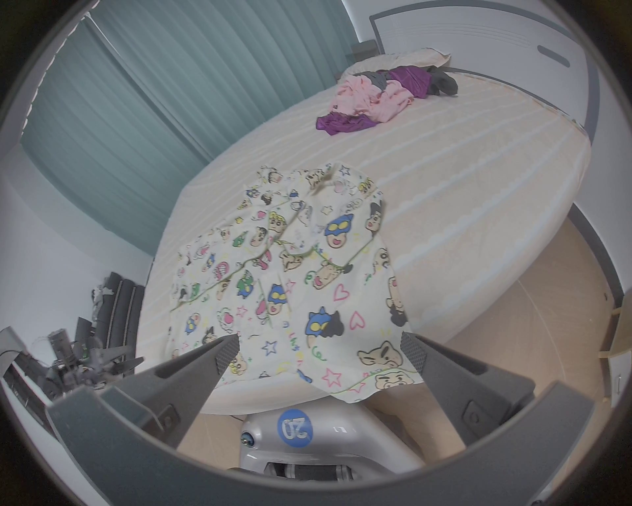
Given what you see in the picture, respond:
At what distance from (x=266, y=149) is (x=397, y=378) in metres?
0.805

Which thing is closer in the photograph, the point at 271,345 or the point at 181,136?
the point at 271,345

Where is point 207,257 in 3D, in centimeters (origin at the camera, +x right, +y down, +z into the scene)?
(-29.7, 1.3, 41.9)

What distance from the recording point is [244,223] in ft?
1.330

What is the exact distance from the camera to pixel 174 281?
1.475ft

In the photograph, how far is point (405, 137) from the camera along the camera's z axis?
1.090 feet

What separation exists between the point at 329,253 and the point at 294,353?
0.146m

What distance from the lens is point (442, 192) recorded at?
0.231m

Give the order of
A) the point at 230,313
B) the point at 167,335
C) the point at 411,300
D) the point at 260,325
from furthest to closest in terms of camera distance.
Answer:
1. the point at 167,335
2. the point at 230,313
3. the point at 260,325
4. the point at 411,300

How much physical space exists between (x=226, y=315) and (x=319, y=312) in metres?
0.194

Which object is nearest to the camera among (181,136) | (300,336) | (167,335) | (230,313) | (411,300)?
(411,300)

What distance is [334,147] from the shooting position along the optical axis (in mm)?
423

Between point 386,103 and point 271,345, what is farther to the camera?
point 386,103

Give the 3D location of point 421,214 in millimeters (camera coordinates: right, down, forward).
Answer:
(162, -59, 231)

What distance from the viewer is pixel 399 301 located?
0.189 m

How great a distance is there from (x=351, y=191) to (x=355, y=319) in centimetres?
22.8

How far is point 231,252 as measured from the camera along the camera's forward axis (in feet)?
1.220

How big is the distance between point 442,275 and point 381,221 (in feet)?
0.400

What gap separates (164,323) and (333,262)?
1.784 ft

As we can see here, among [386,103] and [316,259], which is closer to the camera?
[316,259]

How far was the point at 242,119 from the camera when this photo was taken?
1.164 m

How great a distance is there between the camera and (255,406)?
0.698 ft

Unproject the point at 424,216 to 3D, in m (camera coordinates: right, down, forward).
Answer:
(0.166, -0.055, 0.228)
